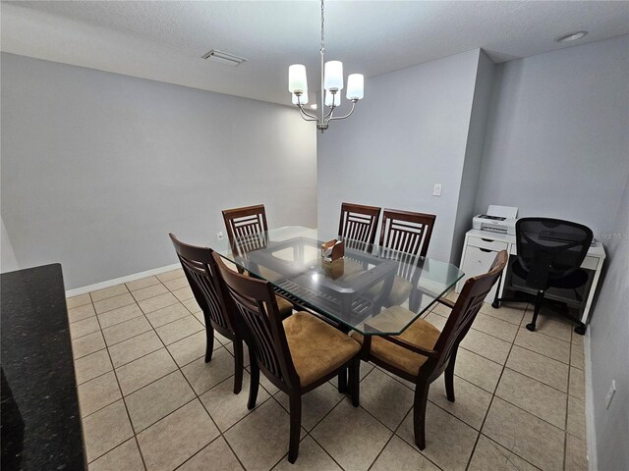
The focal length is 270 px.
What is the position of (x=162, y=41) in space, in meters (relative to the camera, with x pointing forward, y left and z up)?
(2.11, 1.21, 1.55)

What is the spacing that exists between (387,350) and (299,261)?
94 cm

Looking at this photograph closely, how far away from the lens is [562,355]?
6.68ft

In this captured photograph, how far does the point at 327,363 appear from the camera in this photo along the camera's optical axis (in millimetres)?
1367

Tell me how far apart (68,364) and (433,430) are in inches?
68.1

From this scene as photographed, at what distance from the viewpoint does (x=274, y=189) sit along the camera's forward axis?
15.1 feet

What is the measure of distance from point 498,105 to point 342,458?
3336 mm

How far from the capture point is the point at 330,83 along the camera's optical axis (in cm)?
159

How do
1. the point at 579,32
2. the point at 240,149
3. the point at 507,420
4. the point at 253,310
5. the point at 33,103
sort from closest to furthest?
the point at 253,310, the point at 507,420, the point at 579,32, the point at 33,103, the point at 240,149

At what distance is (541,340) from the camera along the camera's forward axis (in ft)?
7.25

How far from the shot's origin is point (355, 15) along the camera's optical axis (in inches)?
69.5

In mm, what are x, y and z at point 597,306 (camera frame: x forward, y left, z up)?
(2184, -2324, -586)

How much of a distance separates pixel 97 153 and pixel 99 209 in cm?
60

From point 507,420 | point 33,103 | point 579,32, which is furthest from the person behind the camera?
point 33,103

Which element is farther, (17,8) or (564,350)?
(564,350)

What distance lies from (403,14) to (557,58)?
1720 millimetres

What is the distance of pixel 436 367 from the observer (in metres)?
1.33

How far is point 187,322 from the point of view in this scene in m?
2.49

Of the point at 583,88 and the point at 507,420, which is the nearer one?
the point at 507,420

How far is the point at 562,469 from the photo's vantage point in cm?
130

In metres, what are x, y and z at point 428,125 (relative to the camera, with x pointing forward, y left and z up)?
(2.72, -1.16, 1.13)

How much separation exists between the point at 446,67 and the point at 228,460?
340 centimetres

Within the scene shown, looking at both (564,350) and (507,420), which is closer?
(507,420)
